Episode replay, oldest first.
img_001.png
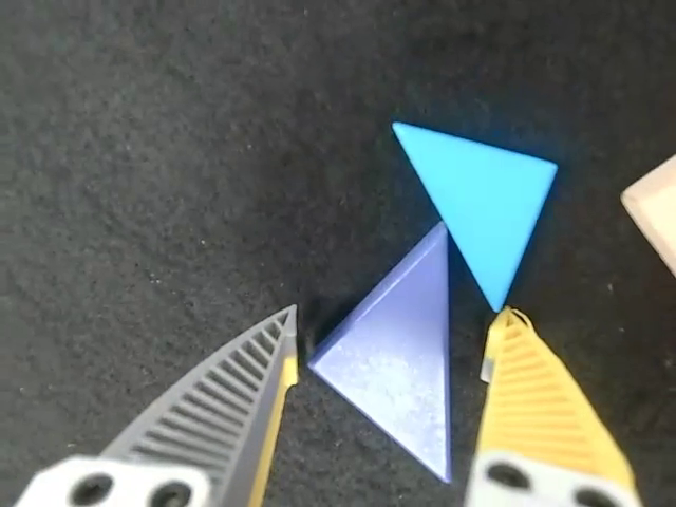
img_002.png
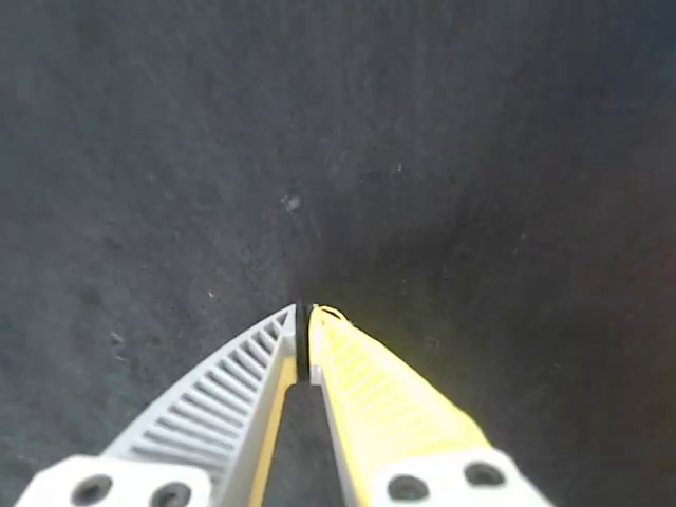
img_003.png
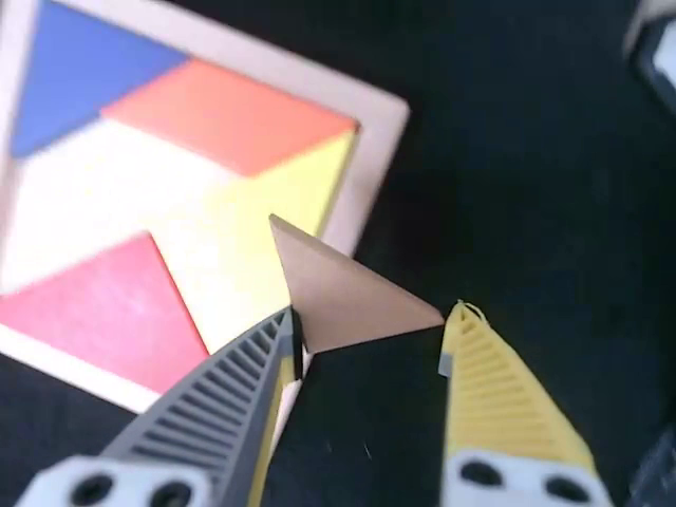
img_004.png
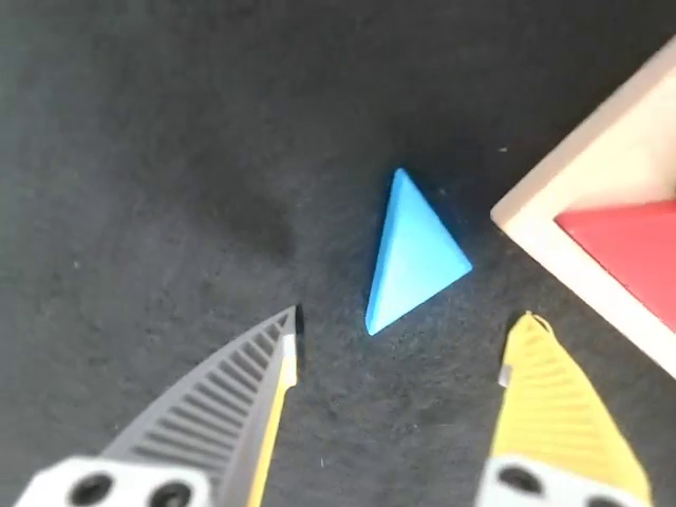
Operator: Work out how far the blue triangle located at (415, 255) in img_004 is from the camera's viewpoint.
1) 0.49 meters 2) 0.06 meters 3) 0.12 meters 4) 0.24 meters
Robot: 3) 0.12 meters
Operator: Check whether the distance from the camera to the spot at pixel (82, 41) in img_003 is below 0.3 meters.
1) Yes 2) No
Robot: 1) Yes
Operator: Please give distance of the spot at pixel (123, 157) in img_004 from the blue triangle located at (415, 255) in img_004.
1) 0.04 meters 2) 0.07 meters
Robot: 2) 0.07 meters
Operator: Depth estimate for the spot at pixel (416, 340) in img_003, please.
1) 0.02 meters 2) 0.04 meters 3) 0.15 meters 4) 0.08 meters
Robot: 3) 0.15 meters
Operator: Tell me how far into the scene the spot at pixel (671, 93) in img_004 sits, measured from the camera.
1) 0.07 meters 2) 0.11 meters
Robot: 2) 0.11 meters
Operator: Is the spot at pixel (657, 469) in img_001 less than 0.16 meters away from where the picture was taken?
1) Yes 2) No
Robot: 1) Yes
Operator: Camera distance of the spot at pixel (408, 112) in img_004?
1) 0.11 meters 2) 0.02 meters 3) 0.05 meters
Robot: 1) 0.11 meters
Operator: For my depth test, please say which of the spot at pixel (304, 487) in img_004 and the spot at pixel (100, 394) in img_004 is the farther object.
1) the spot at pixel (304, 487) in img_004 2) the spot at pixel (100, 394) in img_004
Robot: 1) the spot at pixel (304, 487) in img_004
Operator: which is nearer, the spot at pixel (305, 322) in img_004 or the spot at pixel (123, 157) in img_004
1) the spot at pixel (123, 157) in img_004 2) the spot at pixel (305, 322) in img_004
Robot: 1) the spot at pixel (123, 157) in img_004
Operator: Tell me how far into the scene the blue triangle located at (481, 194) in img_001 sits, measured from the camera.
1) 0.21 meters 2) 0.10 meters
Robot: 2) 0.10 meters
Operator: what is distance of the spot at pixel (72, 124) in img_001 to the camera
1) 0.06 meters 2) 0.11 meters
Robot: 2) 0.11 meters
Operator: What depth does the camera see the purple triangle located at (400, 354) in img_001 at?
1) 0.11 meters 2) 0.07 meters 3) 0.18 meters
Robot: 1) 0.11 meters
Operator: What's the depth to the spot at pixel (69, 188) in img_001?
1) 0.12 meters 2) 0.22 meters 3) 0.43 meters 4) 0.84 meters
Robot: 1) 0.12 meters
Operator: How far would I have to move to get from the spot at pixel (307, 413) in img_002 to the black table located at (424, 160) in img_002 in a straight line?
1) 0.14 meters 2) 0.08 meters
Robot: 2) 0.08 meters
